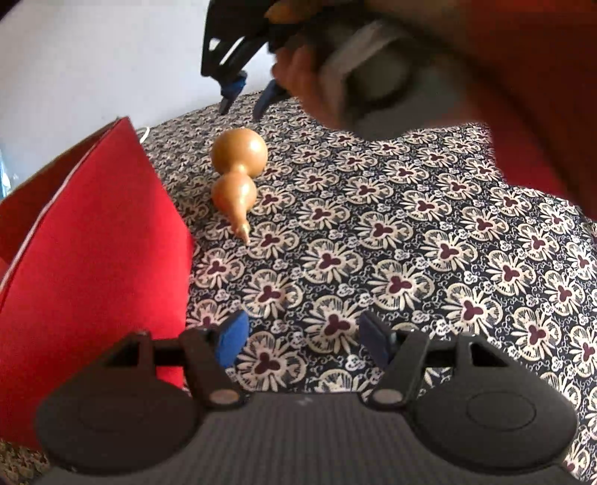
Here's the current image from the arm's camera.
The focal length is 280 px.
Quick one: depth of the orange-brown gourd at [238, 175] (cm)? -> 23.0
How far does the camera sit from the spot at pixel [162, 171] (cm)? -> 33.9
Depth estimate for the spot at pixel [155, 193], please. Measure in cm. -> 17.3
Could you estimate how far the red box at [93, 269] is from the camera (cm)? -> 9.8
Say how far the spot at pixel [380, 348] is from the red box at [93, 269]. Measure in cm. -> 13.2
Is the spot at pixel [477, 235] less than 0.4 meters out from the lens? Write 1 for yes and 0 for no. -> 1
